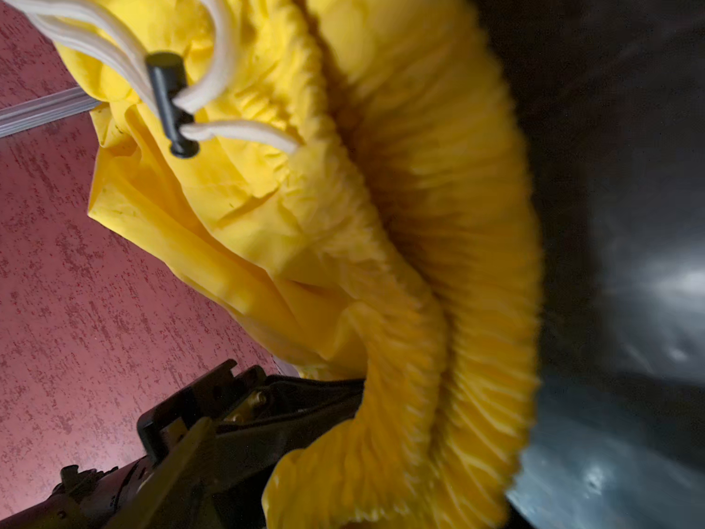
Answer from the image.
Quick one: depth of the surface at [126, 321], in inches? 26.4 inches.
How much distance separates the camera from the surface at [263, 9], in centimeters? The camera is 5.8 centimeters from the surface at [263, 9].
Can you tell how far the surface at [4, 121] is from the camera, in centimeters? Close to 57.9 centimeters.
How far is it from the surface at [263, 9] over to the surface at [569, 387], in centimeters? Around 9.3 centimeters, point to point.
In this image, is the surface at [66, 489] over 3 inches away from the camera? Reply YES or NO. YES
